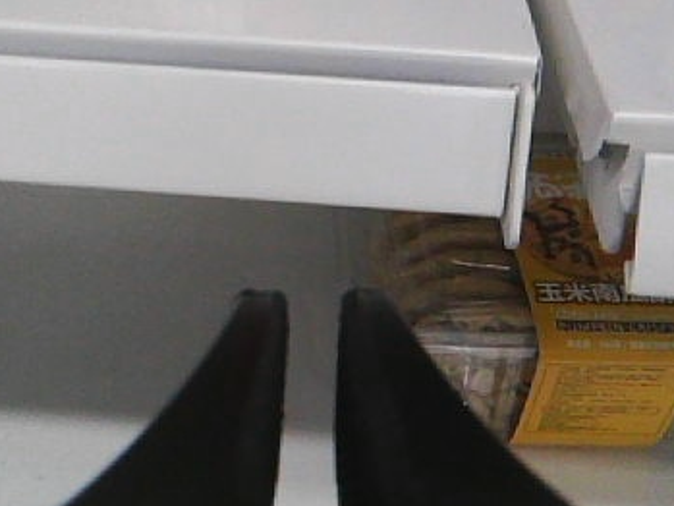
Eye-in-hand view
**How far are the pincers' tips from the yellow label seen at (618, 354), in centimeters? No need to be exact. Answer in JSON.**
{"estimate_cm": 34}

